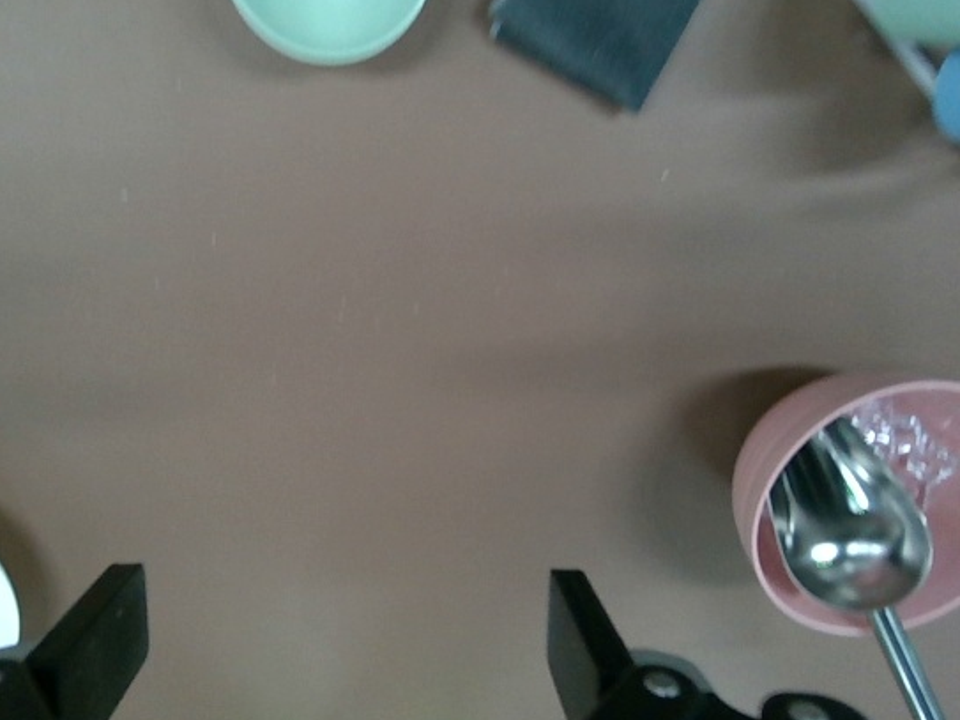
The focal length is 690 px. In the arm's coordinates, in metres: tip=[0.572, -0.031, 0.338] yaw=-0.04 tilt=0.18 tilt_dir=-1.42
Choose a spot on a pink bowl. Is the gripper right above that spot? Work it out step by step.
Pink bowl: at (837, 395)
Going straight down, the gripper lands at: (361, 280)
Offset right in the image ≈ 0.319 m
Offset up in the image ≈ -0.070 m
Image right, in the arm's axes = (cos(yaw), sin(yaw)) = (cos(-0.04), sin(-0.04)) = (0.999, -0.040)
Image up, in the arm's axes = (-sin(yaw), cos(yaw)) = (0.040, 0.999)
Move = offset right × image right + offset up × image up = 0.319 × (0.999, -0.040) + (-0.070) × (0.040, 0.999) = (0.316, -0.083) m
New position = tip + move = (0.572, -0.031) + (0.316, -0.083) = (0.888, -0.114) m
Distance to move = √(0.316² + (-0.083)²) = 0.327 m
Lined up (within 0.02 m)? 0.327 ≥ 0.02, so no
